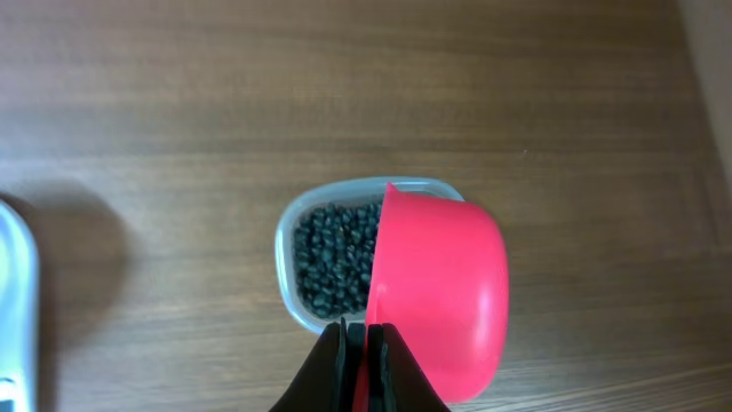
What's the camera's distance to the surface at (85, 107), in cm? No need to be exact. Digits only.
35
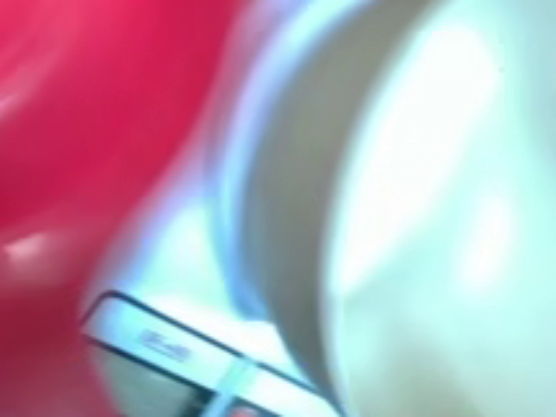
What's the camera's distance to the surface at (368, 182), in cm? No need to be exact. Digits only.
30
